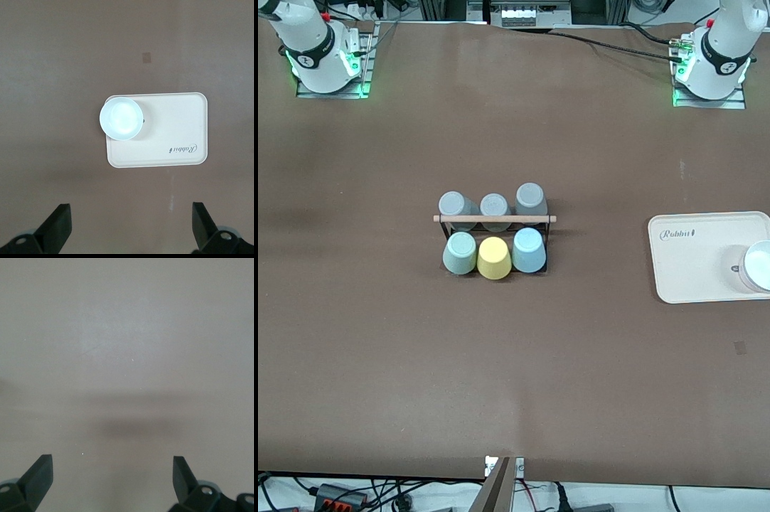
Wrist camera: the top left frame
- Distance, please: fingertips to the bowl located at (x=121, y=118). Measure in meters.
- 0.45 m from the fingertips.
